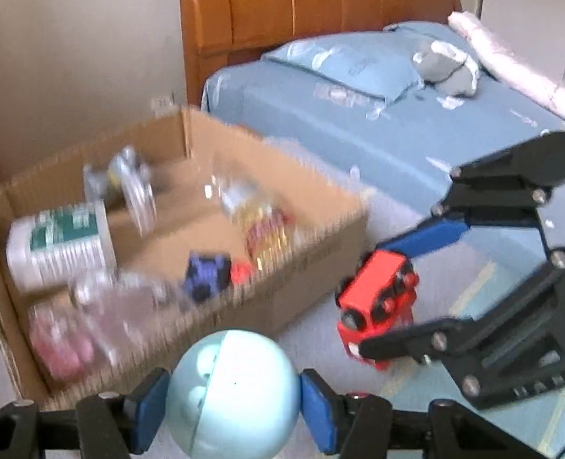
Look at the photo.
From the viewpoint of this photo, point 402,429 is 87 mm away.
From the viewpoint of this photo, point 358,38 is 1194 mm away.
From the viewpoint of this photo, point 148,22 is 1050 mm away.
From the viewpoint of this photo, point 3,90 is 827 mm away.
